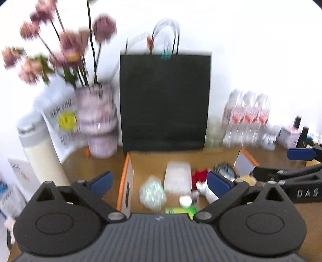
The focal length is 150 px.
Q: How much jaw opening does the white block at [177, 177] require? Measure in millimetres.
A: 63 millimetres.
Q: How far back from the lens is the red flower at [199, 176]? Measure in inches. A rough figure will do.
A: 13 inches.
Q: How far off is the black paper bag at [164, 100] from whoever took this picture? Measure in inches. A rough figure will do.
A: 16 inches.
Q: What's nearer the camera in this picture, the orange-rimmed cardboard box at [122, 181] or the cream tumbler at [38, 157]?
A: The cream tumbler.
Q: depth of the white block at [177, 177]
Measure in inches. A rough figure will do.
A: 13 inches.
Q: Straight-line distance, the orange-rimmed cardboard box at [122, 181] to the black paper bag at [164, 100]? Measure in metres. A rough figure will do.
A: 0.24 metres.
